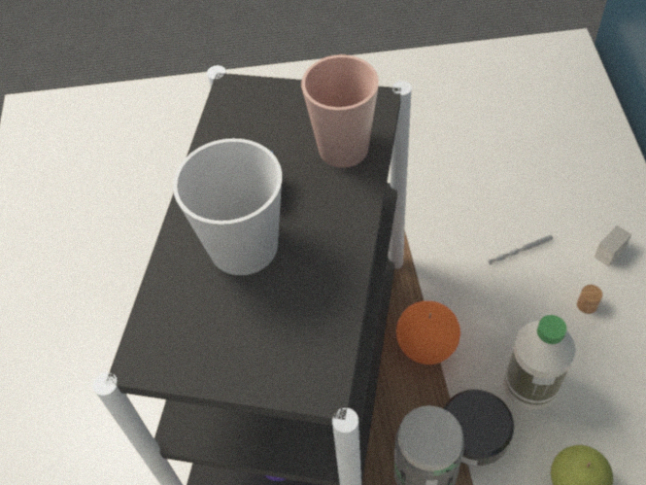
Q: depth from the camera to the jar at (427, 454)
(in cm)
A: 83.1 centimeters
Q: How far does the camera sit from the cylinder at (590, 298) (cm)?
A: 102.9 centimeters
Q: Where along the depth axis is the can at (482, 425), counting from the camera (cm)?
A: 93.6 centimeters
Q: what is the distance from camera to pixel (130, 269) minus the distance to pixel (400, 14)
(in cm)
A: -129.5 centimeters
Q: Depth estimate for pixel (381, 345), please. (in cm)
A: 102.3 centimeters
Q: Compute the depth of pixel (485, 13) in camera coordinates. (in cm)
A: 240.7 centimeters
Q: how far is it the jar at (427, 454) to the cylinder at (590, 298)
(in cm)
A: 34.1 centimeters
